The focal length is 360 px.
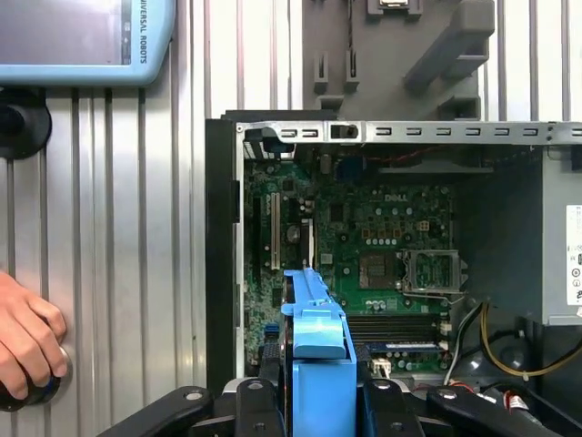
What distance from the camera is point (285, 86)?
0.434 meters

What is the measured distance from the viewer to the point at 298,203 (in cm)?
41.0

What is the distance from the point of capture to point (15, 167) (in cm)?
43.0

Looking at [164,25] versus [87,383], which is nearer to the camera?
[164,25]

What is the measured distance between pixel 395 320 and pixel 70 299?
0.385 m

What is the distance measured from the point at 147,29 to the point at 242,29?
0.109 metres

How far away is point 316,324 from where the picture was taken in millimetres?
128

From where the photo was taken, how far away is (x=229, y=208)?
25.8 centimetres

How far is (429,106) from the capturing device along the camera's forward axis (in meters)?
0.429

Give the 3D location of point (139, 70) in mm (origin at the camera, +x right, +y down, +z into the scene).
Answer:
(-166, -169, 397)

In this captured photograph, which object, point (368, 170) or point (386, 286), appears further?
point (386, 286)

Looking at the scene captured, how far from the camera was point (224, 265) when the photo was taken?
0.258 m

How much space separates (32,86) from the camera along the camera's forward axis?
0.421 meters

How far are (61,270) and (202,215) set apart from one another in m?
0.183

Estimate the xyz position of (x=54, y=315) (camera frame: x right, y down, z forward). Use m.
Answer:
(-0.271, 0.107, 0.412)

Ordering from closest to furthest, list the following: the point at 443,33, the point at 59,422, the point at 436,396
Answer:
the point at 436,396, the point at 443,33, the point at 59,422

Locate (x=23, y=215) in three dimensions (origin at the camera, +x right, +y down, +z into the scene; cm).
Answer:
(-32.0, -0.9, 43.0)

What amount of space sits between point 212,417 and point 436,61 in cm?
37.2

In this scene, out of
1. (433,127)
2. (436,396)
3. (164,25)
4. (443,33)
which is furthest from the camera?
(164,25)

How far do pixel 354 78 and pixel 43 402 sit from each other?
51.7 centimetres

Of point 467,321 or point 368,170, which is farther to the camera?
point 467,321

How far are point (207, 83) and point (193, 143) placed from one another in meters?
0.075

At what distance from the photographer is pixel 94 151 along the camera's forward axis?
43.1 centimetres
